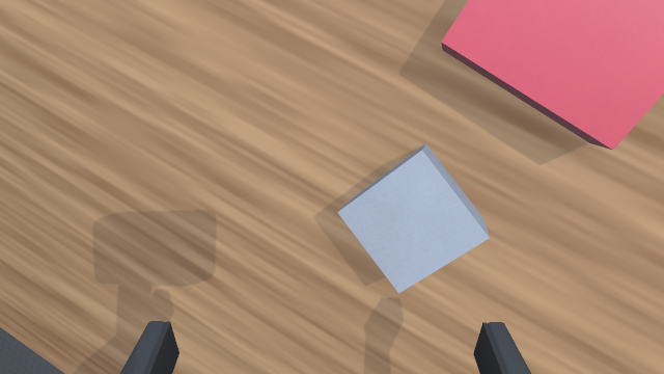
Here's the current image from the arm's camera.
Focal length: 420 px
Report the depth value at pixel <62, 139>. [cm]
21.1

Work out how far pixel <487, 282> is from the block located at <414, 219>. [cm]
4.7

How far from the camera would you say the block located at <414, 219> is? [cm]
14.5

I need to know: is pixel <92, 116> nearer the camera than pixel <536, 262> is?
Nope

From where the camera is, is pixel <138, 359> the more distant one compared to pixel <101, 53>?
Nope

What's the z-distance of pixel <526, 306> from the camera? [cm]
16.4

